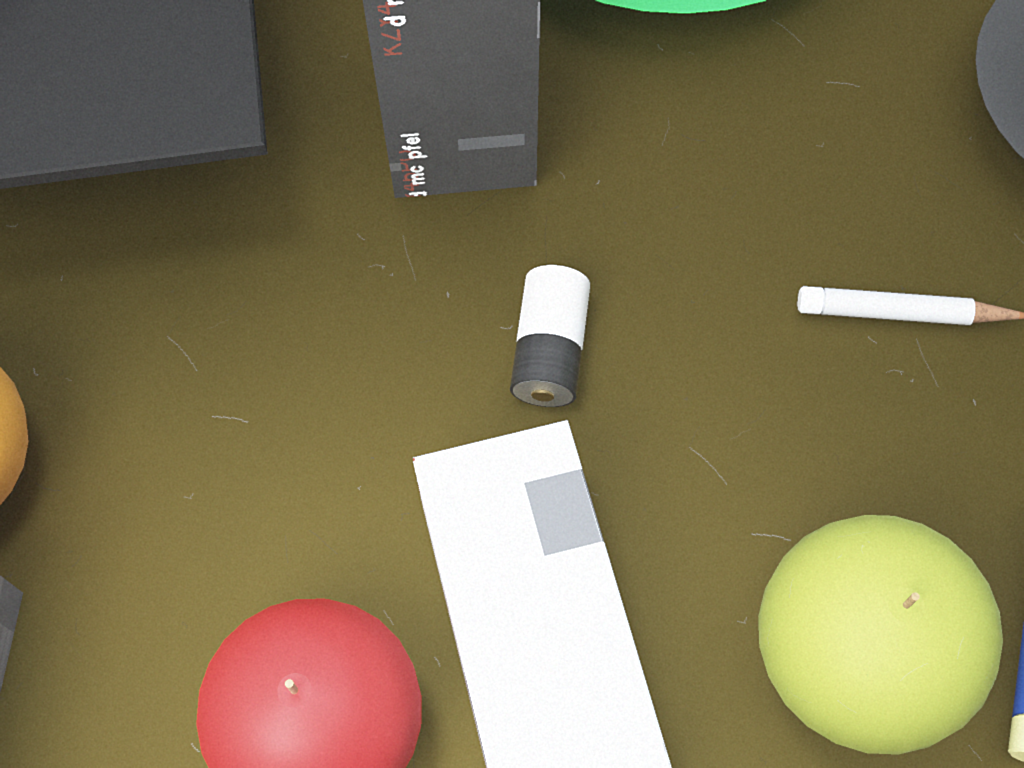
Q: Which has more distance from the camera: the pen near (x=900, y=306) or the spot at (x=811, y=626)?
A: pen near (x=900, y=306)
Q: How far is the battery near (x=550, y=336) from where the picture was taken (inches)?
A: 19.7
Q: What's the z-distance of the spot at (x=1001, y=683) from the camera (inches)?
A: 18.6
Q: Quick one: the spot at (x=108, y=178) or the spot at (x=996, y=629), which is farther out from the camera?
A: spot at (x=108, y=178)
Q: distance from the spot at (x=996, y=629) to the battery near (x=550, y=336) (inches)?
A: 7.5
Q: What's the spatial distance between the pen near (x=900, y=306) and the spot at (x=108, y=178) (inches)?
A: 13.2
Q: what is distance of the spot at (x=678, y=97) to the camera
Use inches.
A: 22.8
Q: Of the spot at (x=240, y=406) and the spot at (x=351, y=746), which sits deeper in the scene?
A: spot at (x=240, y=406)
